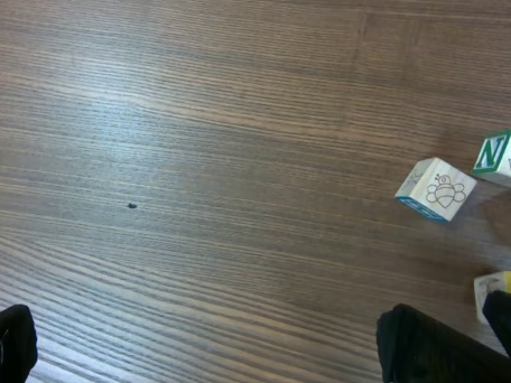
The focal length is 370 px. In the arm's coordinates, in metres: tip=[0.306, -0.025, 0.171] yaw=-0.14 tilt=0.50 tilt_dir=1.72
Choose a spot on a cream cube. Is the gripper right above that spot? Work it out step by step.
Cream cube: at (435, 188)
Where the gripper would land: (248, 246)
Gap right in the picture: about 0.118 m
Gap up in the picture: about 0.043 m
Picture right, in the arm's axes = (cos(yaw), sin(yaw)) = (cos(-0.14), sin(-0.14)) = (0.990, -0.140)
Picture up, in the arm's axes = (-sin(yaw), cos(yaw)) = (0.140, 0.990)
Move = gap right * picture right + gap up * picture up = 0.118 * (0.990, -0.140) + 0.043 * (0.140, 0.990) = (0.123, 0.026) m
Target = tip + move = (0.306, -0.025) + (0.123, 0.026) = (0.429, 0.001) m
Length of the move = sqrt(0.123^2 + 0.026^2) = 0.126 m
Lined up (within 0.02 m)? 0.126 >= 0.02, so no
